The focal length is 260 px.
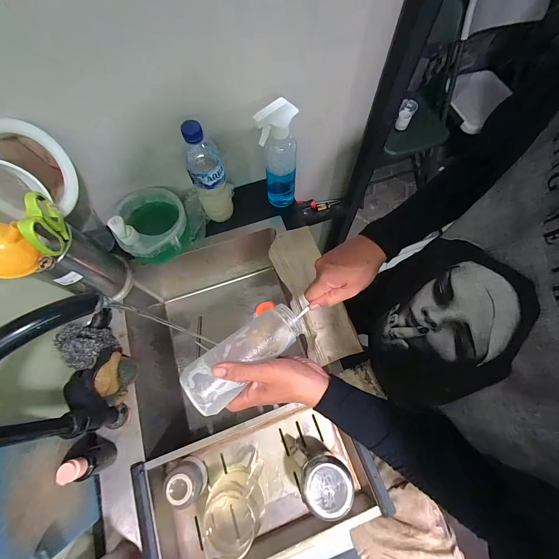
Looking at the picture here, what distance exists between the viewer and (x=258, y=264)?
75.9 centimetres

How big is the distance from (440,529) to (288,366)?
14.67 inches

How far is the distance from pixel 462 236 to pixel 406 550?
1.543 ft

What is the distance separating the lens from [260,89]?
1.670ft

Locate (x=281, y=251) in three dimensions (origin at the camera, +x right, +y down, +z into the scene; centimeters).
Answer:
(0.5, -6.3, 58.7)

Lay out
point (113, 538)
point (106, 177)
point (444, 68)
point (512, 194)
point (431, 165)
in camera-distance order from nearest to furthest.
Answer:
point (512, 194)
point (113, 538)
point (106, 177)
point (444, 68)
point (431, 165)

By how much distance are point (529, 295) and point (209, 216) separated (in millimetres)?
546

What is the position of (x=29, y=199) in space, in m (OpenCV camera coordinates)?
(-0.328, -0.105, 0.347)

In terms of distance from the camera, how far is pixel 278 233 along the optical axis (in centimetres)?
59.2

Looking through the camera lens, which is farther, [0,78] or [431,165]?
[431,165]

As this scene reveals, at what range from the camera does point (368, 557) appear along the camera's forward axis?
401 mm

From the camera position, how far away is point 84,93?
410 mm

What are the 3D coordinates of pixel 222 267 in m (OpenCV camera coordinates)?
(-0.150, -0.031, 0.702)

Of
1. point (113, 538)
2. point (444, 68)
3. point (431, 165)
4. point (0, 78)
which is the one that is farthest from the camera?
point (431, 165)

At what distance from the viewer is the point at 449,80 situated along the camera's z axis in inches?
62.99

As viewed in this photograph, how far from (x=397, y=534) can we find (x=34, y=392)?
59.1 cm

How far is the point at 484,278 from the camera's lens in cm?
24.6

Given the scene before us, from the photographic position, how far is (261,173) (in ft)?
2.094

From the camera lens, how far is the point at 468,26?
139.1 cm

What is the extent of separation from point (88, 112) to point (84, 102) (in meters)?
0.016

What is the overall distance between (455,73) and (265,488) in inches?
88.07

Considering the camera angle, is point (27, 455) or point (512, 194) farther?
point (27, 455)

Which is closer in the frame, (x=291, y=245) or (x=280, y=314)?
(x=280, y=314)
